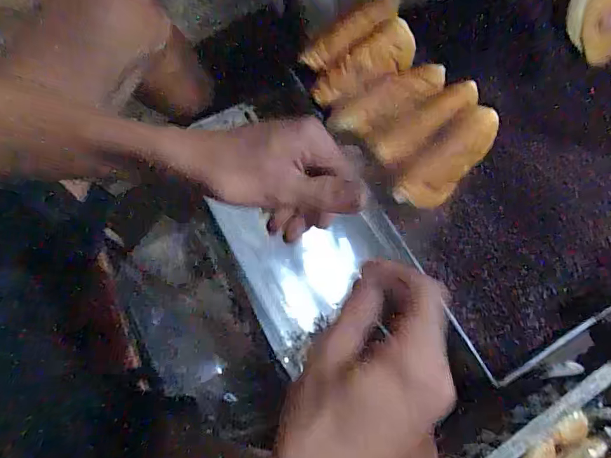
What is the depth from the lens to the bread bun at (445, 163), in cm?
48.1
